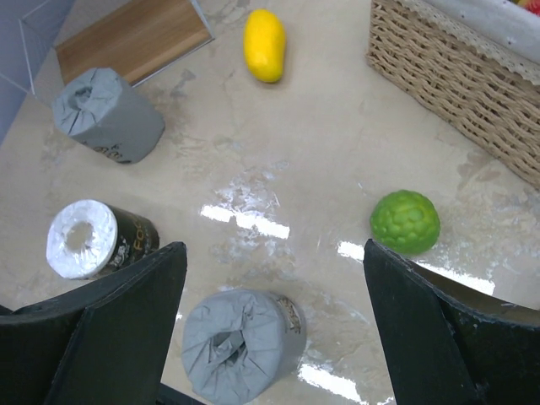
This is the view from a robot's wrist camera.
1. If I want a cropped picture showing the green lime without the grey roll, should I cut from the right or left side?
left
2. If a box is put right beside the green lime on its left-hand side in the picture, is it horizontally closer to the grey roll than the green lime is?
yes
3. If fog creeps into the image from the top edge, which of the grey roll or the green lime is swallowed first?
the green lime
